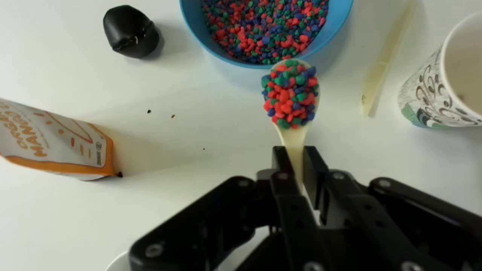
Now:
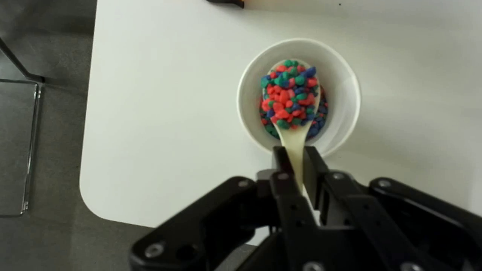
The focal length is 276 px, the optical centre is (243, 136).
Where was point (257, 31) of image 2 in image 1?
[140, 190]
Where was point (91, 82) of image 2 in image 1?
out of view
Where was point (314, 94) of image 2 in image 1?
moved
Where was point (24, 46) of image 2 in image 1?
out of view
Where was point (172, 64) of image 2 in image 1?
[72, 244]
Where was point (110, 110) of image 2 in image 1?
out of view
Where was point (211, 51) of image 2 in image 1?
[105, 221]
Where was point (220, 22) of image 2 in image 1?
[106, 192]
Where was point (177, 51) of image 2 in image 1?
[73, 231]
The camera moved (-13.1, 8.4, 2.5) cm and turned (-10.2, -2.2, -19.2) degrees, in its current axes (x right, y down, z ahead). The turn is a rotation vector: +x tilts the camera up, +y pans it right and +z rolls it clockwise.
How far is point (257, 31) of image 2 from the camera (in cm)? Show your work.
Same point in image 1: (140, 190)
Lens distortion: small
With the camera's turn undone = (140, 190) rotated by (10.2, 2.2, 19.2) degrees = (149, 107)
Shift in x = 149 - 257 = -108 px
Pixels from centre = 149 - 243 = -94 px
Depth = (focal length * move right - pixels from centre * move ahead) / shift = (276 * (-13.1) - (-94) * 2.5) / (-108) = (-3615.6 - (-235)) / (-108) = -3380.6 / (-108) = 31.3 cm
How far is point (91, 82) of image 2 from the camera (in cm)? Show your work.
Same point in image 1: out of view, so can't triangulate
Depth by eye ~ 34.8 cm
